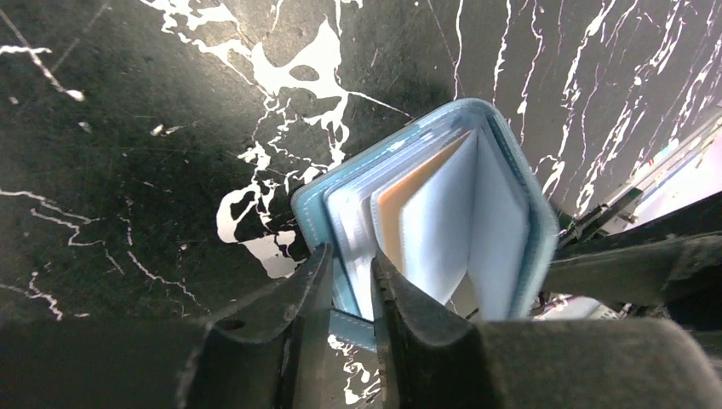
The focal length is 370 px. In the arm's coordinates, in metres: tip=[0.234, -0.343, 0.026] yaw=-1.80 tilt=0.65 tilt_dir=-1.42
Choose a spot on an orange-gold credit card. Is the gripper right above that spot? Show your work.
Orange-gold credit card: pixel (390, 217)
Going straight down, the gripper lands at: (348, 251)
Offset right in the image ≈ 0.016 m
Offset up in the image ≈ 0.015 m
Image right, in the arm's axes = (cos(yaw), sin(yaw)) = (cos(-1.80), sin(-1.80)) = (-0.227, -0.974)
Image up, in the arm's axes = (-sin(yaw), cos(yaw)) = (0.974, -0.227)
Move = offset right × image right + offset up × image up = 0.016 × (-0.227, -0.974) + 0.015 × (0.974, -0.227) = (0.011, -0.019) m
Goal = tip + move = (0.234, -0.343) + (0.011, -0.019) = (0.245, -0.362) m
Distance to move = √(0.011² + (-0.019)²) = 0.022 m
Lined up (within 0.02 m)? 0.022 ≥ 0.02, so no
